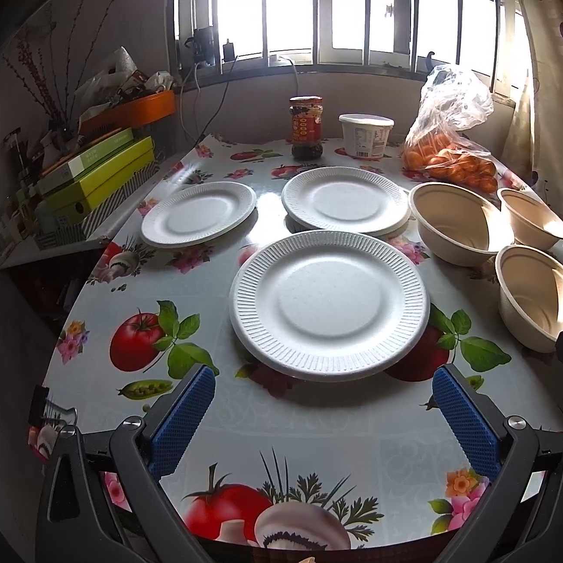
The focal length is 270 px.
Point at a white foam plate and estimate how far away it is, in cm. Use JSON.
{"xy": [324, 305], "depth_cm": 23.3}
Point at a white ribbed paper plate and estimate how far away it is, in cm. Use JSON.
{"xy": [198, 214], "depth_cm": 34.7}
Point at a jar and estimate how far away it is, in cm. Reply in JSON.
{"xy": [305, 108], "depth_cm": 42.6}
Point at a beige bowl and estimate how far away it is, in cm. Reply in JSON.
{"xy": [464, 229], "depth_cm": 30.2}
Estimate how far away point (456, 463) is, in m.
0.134
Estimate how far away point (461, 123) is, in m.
0.381
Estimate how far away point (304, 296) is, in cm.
24.0
